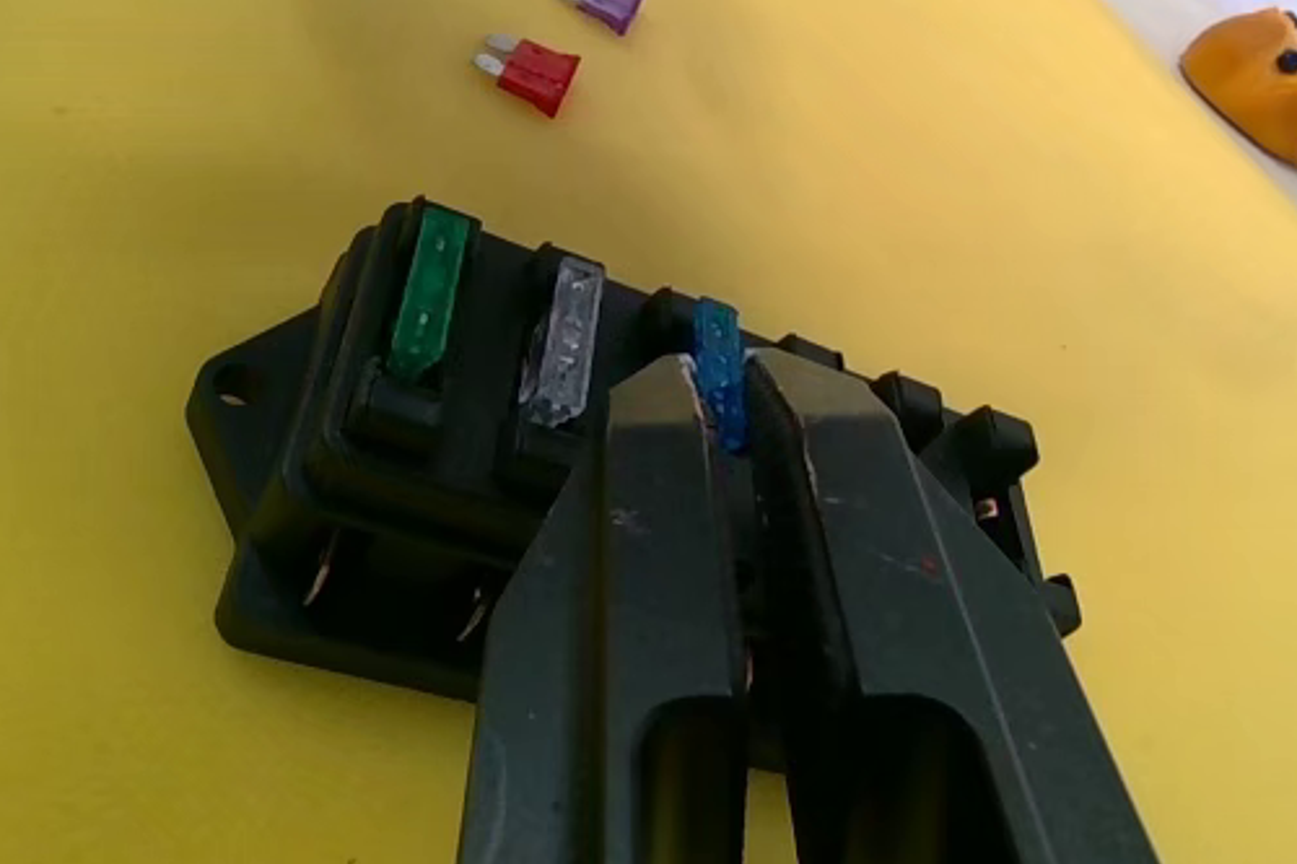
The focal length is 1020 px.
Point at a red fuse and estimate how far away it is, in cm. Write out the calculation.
Position in the image: (530, 71)
Opposite edges: (483, 52), (567, 87)
Size in pixels = sqrt((567 - 483)**2 + (87 - 52)**2) = 91 px
Physical size ~ 1.9 cm
Distance = focal length * physical size / size in pixels = 1020 * 1.9 / 91 = 21.3 cm
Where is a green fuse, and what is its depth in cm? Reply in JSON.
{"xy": [437, 263], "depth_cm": 11.7}
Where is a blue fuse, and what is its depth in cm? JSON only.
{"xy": [719, 354], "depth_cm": 12.2}
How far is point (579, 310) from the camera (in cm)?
12.4
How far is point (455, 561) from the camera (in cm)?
11.5
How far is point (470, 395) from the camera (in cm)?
11.5
